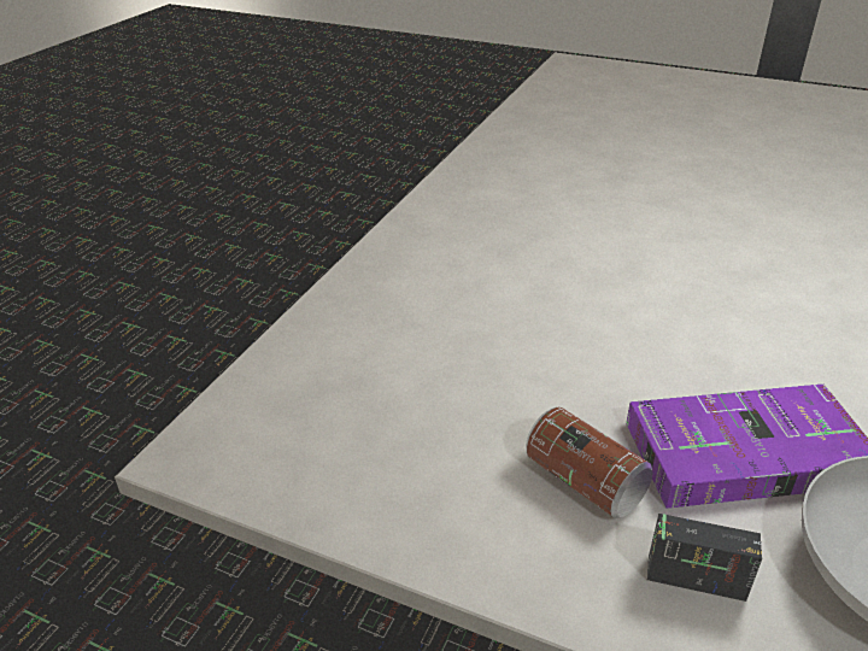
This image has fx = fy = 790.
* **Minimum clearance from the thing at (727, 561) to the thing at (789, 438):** 6 cm
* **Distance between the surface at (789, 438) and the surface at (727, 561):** 21 cm
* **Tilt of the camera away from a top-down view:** 54°
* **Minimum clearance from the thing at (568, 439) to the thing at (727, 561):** 4 cm
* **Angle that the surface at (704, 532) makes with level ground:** 0°
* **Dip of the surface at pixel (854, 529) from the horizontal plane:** 22°
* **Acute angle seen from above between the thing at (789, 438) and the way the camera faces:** 83°
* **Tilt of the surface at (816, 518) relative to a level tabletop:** 40°
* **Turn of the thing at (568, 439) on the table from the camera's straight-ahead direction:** 42°
